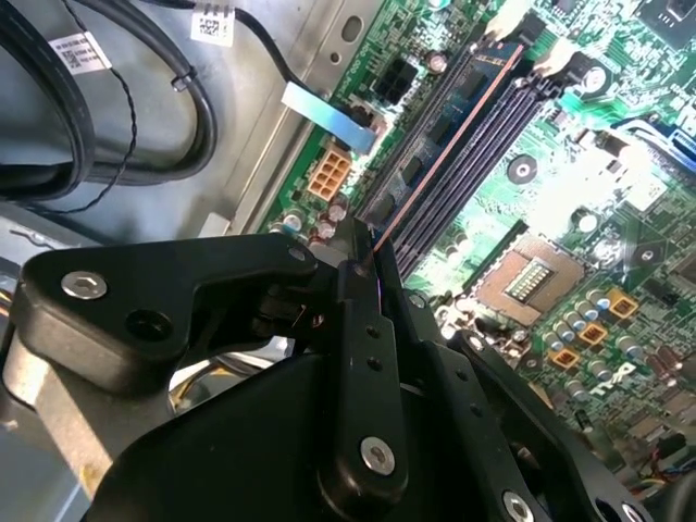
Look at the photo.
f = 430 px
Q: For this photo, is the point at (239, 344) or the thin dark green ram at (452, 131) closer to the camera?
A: point at (239, 344)
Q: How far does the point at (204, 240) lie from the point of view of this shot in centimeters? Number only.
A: 9.6
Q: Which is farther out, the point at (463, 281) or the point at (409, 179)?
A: point at (463, 281)
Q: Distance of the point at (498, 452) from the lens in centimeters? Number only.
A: 7.4
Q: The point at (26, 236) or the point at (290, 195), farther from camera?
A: point at (290, 195)
